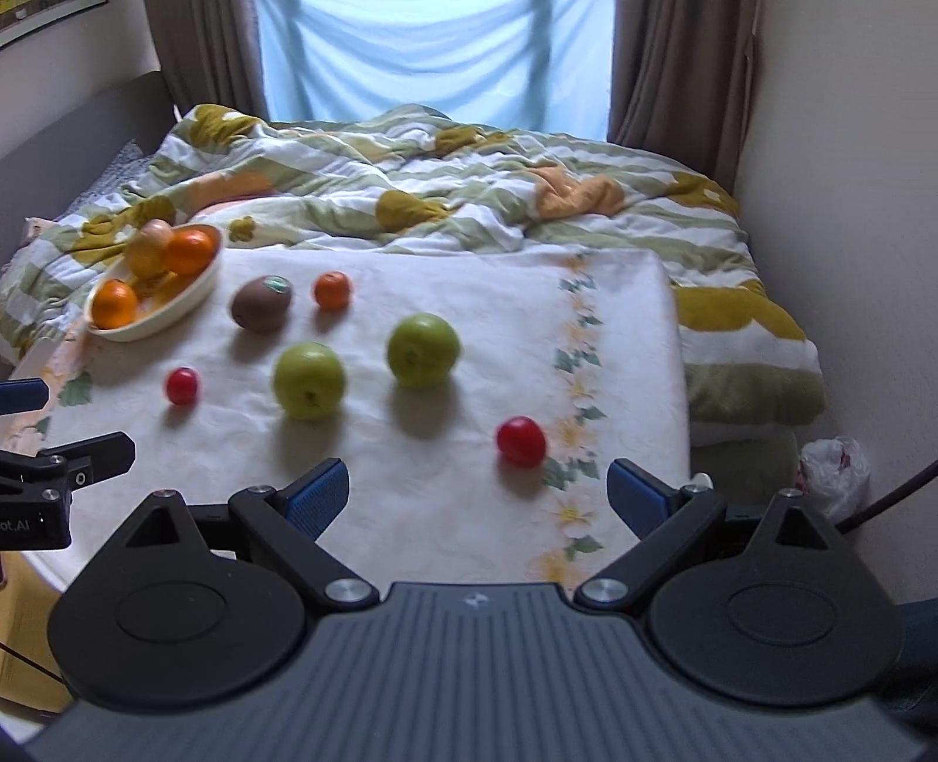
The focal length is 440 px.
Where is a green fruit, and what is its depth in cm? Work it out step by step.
Position in the image: (425, 347)
Opposite edges: (401, 385), (441, 318)
Size in pixels = sqrt((441 - 401)^2 + (385 - 318)^2) = 78 px
Actual size ≈ 5.3 cm
Depth = focal length * actual size / size in pixels = 440 * 5.3 / 78 = 29.9 cm
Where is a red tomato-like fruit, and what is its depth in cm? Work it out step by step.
Position in the image: (522, 443)
Opposite edges: (496, 441), (546, 441)
Size in pixels = 546 - 496 = 50 px
Actual size ≈ 3.1 cm
Depth = focal length * actual size / size in pixels = 440 * 3.1 / 50 = 27.3 cm
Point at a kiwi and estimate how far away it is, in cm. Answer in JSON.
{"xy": [258, 308], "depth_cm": 33.1}
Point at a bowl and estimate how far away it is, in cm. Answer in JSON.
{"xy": [197, 289], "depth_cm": 35.9}
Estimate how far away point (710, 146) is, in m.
1.123
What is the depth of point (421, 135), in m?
1.075
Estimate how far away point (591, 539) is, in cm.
23.4
